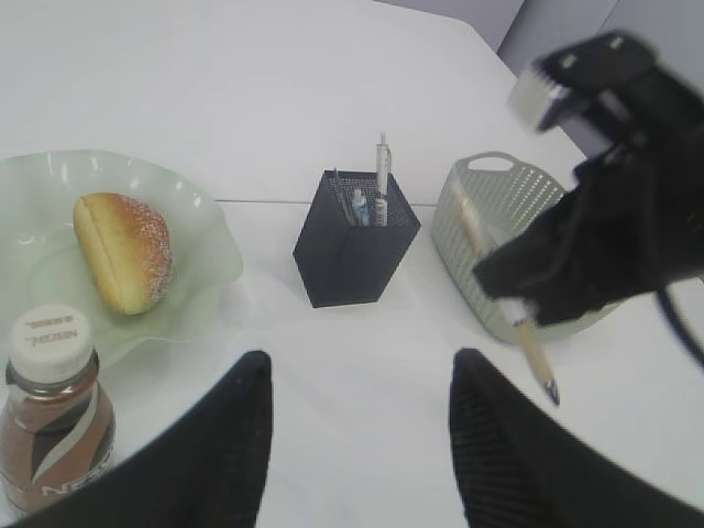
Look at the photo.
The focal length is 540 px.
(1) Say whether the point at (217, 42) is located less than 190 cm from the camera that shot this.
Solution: yes
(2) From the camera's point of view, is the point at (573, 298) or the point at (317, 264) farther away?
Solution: point at (317, 264)
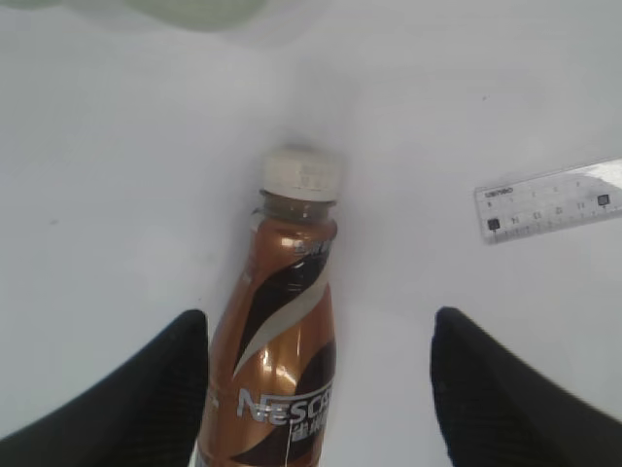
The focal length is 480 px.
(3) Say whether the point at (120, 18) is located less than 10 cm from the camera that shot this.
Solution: no
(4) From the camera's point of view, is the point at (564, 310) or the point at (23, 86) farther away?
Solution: point at (564, 310)
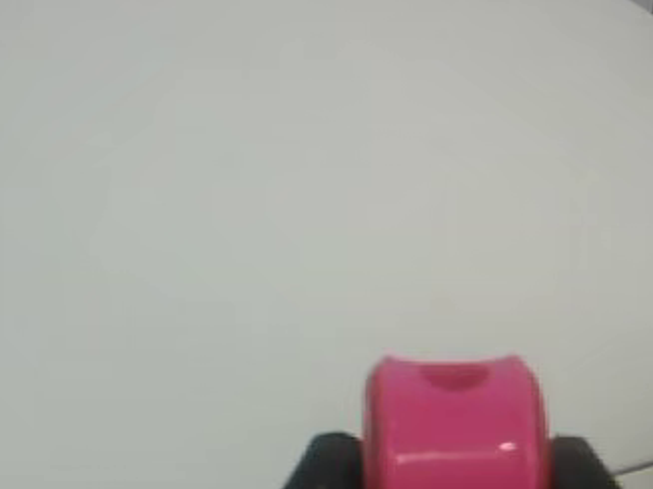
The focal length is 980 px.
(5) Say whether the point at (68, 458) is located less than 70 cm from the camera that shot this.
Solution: yes
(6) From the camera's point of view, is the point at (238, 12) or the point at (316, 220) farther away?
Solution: point at (238, 12)
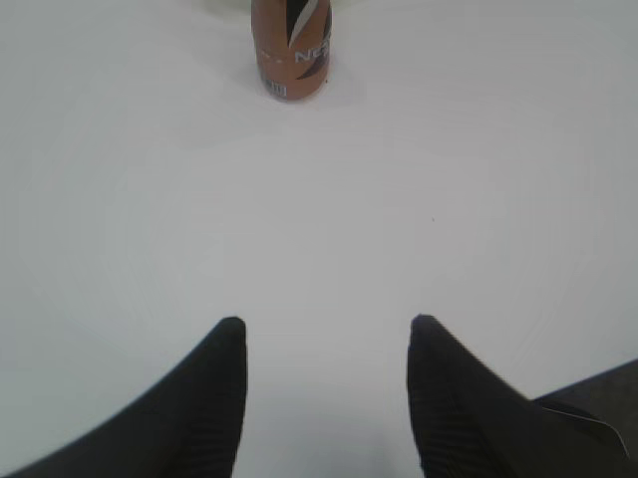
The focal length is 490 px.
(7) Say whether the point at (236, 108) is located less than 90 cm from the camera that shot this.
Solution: yes
